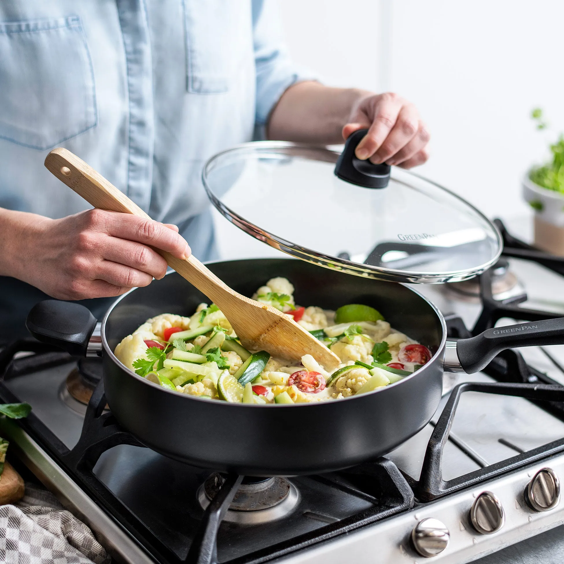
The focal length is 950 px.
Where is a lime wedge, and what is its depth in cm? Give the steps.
Pixel: (357, 313)
Opposite edges: (335, 313), (381, 313)
Span in the image = 381 − 335 = 46 px
Physical span ≈ 4.3 cm
Depth = focal length × physical span / span in the image = 950 × 4.3 / 46 = 88.8 cm
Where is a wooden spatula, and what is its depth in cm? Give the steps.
Pixel: (232, 303)
Opposite edges: (49, 154), (331, 369)
Span in the image = √((331 − 49)² + (369 − 154)²) = 355 px
Physical span ≈ 29.1 cm
Depth = focal length × physical span / span in the image = 950 × 29.1 / 355 = 77.9 cm
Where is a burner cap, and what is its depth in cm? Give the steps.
Pixel: (253, 498)
Opposite edges: (198, 495), (297, 501)
Span in the image = √((297 − 198)² + (501 − 495)²) = 99 px
Physical span ≈ 7.7 cm
Depth = focal length × physical span / span in the image = 950 × 7.7 / 99 = 73.9 cm
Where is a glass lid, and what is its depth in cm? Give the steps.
Pixel: (349, 213)
Opposite edges: (203, 172), (498, 254)
Span in the image = √((498 − 203)² + (254 − 172)²) = 306 px
Physical span ≈ 28.7 cm
Depth = focal length × physical span / span in the image = 950 × 28.7 / 306 = 89.1 cm
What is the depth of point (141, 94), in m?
0.951
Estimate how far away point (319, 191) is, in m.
0.928
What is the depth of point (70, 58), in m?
0.891
